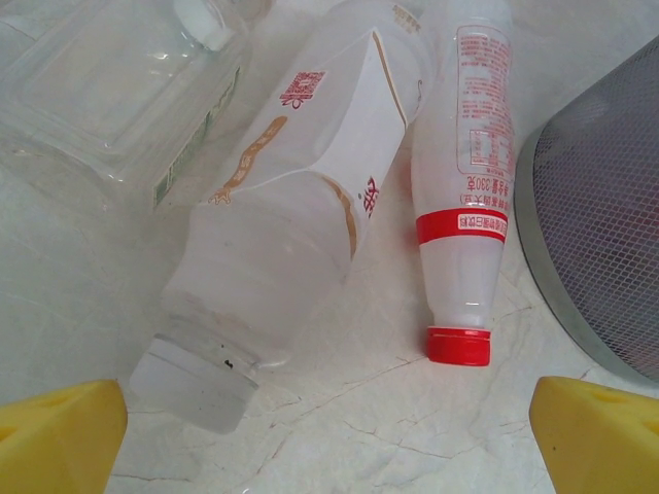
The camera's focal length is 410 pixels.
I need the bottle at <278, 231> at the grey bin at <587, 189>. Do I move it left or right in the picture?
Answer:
right
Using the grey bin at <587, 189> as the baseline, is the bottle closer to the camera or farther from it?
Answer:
closer
